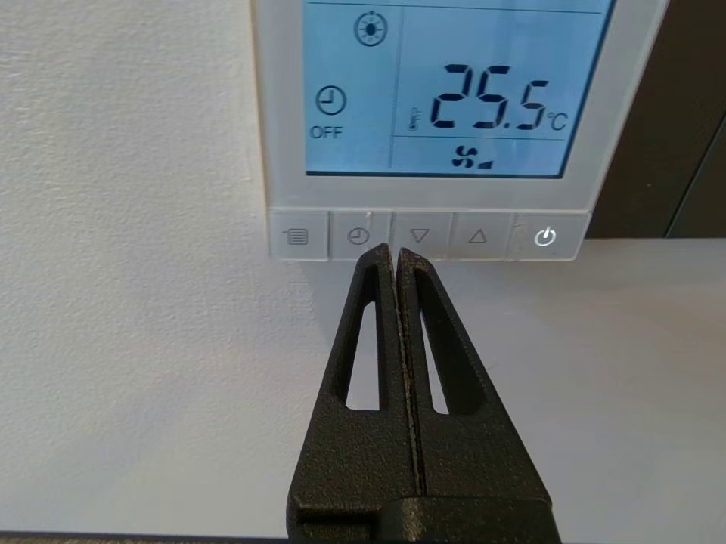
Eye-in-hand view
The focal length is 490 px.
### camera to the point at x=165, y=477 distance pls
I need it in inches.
From the viewpoint of this photo, the point at x=165, y=477 is 8.0 inches away.

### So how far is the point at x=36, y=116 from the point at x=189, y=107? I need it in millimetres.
The estimated distance from the point at x=189, y=107 to the point at x=36, y=116 is 38 millimetres.

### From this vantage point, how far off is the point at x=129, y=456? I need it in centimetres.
The point at x=129, y=456 sits 19.5 centimetres from the camera.

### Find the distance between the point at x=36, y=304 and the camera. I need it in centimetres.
Relative to the camera, the point at x=36, y=304 sits at a depth of 15.0 centimetres.

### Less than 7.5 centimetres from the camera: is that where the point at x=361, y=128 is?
No.

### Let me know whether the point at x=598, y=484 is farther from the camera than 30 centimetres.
No.

